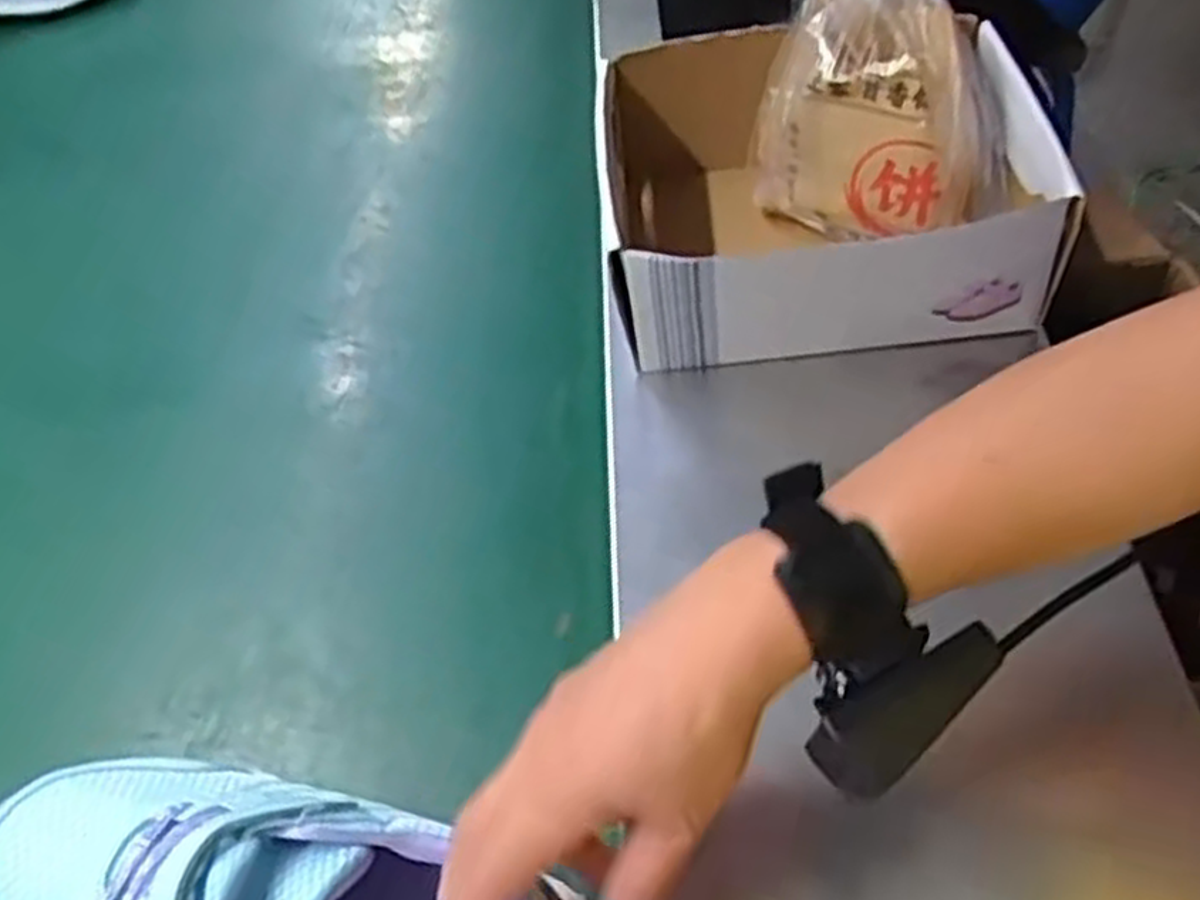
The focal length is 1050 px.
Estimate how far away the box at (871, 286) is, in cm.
58.9
